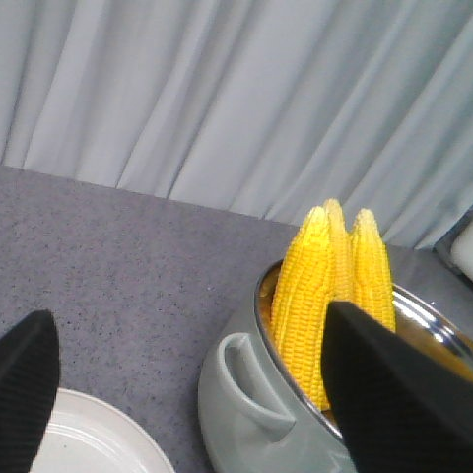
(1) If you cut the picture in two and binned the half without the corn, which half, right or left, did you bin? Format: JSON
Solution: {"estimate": "left"}
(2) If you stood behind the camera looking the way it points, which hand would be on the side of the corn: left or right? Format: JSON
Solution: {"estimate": "right"}
